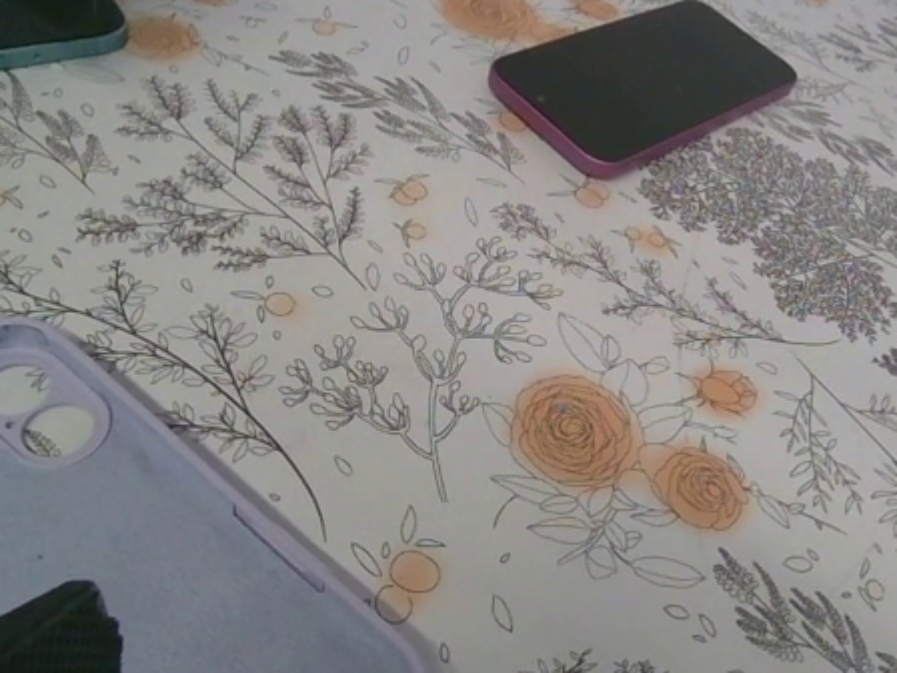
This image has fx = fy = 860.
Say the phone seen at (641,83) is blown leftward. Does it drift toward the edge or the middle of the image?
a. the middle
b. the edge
a
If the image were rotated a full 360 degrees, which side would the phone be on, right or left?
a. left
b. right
b
